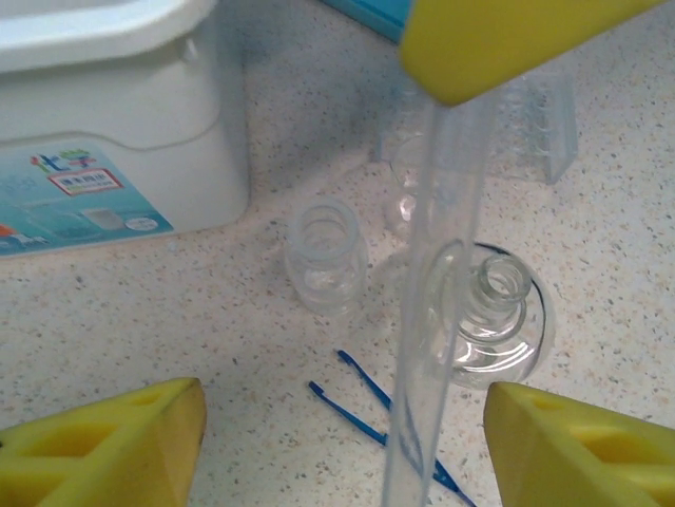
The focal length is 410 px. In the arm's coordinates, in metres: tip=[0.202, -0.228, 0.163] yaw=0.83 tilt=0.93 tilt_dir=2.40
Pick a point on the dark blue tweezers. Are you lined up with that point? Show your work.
Dark blue tweezers: pixel (363, 426)
Where the gripper would land, going straight down: (343, 433)
Error right in the picture: about 0.011 m
Error up in the picture: about 0.004 m
Picture right, in the arm's axes = (cos(yaw), sin(yaw)) = (cos(0.83), sin(0.83)) = (0.675, 0.738)
Picture up, in the arm's axes = (-sin(yaw), cos(yaw)) = (-0.738, 0.675)
Move = error right * picture right + error up * picture up = 0.011 * (0.675, 0.738) + 0.004 * (-0.738, 0.675) = (0.004, 0.011) m
Target = tip + move = (0.202, -0.228) + (0.004, 0.011) = (0.206, -0.217) m
Length of the move = sqrt(0.004^2 + 0.011^2) = 0.012 m
Lined up (within 0.02 m)? 0.012 < 0.02, so yes
